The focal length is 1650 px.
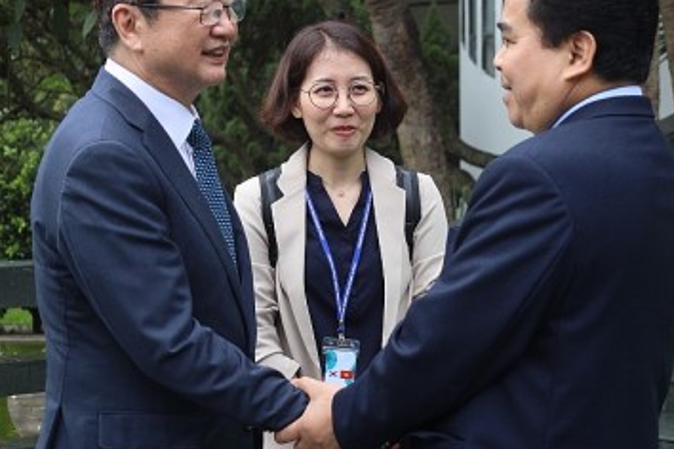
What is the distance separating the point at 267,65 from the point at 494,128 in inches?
113

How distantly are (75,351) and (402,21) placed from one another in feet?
15.2

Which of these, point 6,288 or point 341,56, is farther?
point 6,288

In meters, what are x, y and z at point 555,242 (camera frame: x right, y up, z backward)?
(0.35, -0.03, -2.64)

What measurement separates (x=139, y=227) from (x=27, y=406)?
9.23 metres

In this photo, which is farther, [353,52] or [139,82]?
[353,52]

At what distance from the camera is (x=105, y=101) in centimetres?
312

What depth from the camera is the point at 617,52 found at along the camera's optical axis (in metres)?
2.78

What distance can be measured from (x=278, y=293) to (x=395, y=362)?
4.43ft

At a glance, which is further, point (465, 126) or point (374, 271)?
point (465, 126)

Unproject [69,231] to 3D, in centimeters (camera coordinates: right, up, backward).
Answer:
(-48, -1, -298)

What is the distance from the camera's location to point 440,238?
13.6 ft

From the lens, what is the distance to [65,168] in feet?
9.93

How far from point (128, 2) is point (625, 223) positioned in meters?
1.10

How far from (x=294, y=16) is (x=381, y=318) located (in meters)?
9.28

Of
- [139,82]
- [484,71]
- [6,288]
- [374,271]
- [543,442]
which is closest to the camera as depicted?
[543,442]

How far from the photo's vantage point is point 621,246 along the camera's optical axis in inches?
106

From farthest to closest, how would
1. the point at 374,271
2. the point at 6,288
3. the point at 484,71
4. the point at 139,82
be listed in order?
the point at 484,71, the point at 6,288, the point at 374,271, the point at 139,82

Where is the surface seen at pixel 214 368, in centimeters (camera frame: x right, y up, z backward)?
(-22, -25, -294)

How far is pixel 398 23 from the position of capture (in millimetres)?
7464

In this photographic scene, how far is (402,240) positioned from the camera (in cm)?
411

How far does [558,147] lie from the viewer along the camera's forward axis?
270 cm

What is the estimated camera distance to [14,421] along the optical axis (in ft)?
39.8
